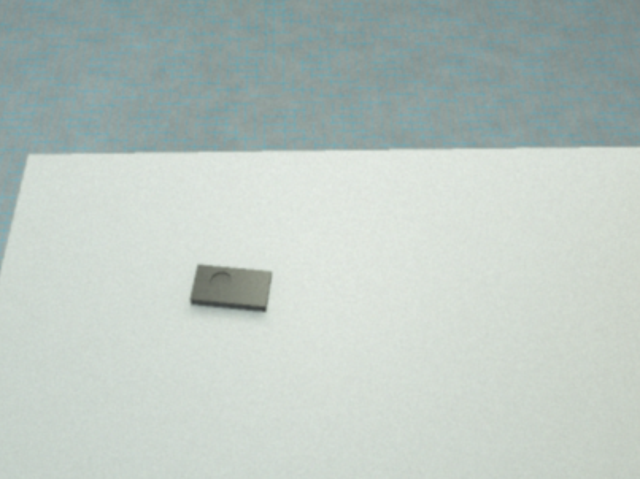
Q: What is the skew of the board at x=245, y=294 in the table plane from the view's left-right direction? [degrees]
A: 5
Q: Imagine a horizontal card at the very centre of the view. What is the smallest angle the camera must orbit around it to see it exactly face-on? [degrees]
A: 35
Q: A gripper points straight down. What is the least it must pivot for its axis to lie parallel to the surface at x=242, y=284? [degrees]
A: 90
